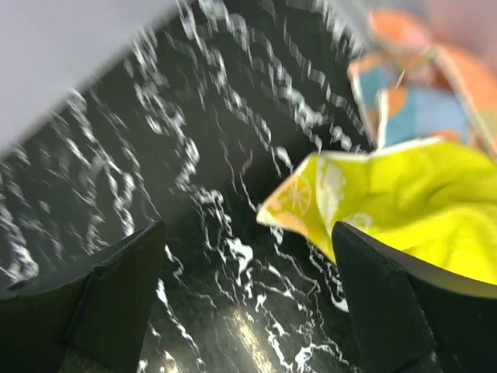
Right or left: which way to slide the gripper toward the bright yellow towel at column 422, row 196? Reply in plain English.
In this image, the bright yellow towel sits on the gripper's right.
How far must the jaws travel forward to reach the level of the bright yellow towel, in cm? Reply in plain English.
Depth-wise, along the approach, the bright yellow towel lies in front of the fingers by 11.0 centimetres.
